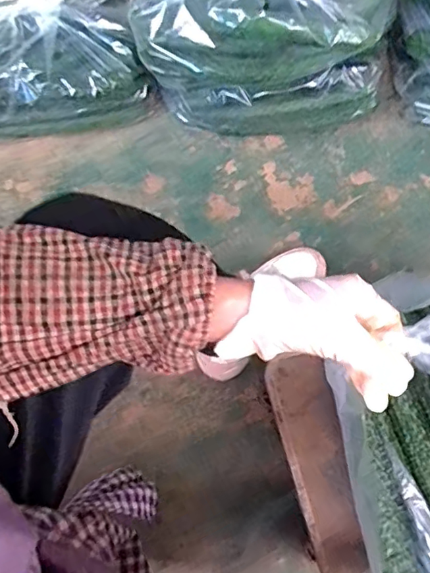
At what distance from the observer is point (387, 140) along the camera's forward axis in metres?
0.928

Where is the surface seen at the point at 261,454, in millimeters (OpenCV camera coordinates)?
(72, 254, 745)

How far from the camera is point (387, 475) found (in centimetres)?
53.0

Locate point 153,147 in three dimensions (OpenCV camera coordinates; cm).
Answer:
(-10.5, -25.1, 101.5)

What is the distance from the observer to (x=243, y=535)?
69.8 cm

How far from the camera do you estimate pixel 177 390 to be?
805 mm

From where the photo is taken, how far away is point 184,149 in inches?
39.71

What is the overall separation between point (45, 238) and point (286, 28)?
1.794 feet

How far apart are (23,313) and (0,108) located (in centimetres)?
75.5

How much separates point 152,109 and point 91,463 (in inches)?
25.33

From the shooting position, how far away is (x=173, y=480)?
2.434 feet

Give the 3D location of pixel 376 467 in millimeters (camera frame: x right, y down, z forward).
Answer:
(179, 199, 525)

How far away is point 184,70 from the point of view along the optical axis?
2.798 ft

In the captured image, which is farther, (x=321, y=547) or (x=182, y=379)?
(x=182, y=379)

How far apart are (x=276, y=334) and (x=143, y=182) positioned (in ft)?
2.414

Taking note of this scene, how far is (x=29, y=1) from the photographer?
1016mm

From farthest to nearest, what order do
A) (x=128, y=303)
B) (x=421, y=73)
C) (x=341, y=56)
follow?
(x=421, y=73) → (x=341, y=56) → (x=128, y=303)

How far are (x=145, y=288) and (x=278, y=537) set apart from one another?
0.535 meters

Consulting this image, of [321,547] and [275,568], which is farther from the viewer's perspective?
[275,568]

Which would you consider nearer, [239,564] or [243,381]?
[239,564]

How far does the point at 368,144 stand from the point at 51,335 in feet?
2.550

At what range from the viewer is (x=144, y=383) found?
0.814 m

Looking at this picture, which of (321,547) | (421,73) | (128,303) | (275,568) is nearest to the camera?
(128,303)
